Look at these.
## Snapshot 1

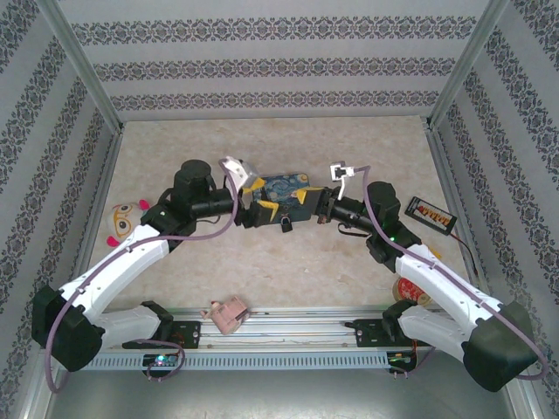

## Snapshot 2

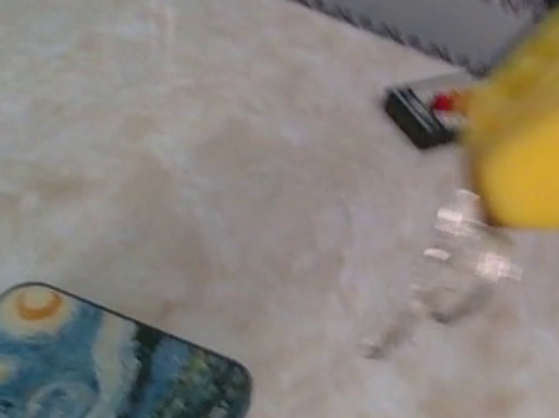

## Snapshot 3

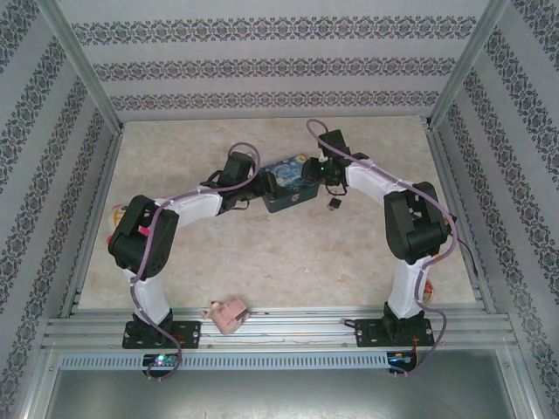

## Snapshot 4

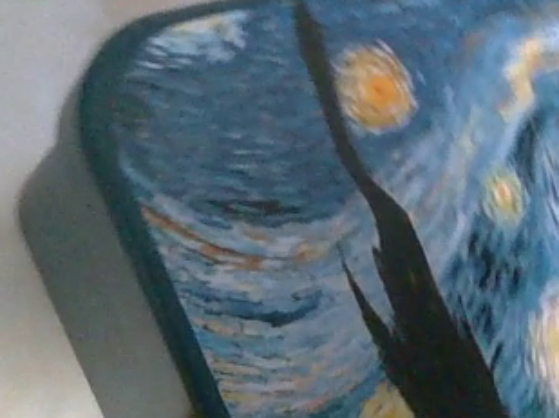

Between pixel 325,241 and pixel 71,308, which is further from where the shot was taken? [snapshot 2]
pixel 325,241
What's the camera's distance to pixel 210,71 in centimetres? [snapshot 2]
63.7 cm
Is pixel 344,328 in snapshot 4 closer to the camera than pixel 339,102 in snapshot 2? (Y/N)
Y
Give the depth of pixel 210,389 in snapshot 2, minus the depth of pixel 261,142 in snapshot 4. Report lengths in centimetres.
24.1 cm
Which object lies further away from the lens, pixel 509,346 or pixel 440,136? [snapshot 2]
pixel 440,136
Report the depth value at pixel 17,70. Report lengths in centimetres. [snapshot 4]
15.6 cm
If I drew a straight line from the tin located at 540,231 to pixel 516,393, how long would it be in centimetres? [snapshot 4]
2.6 cm
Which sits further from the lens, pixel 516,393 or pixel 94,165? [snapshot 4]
pixel 516,393
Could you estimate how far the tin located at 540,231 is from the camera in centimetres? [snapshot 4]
10.9 cm
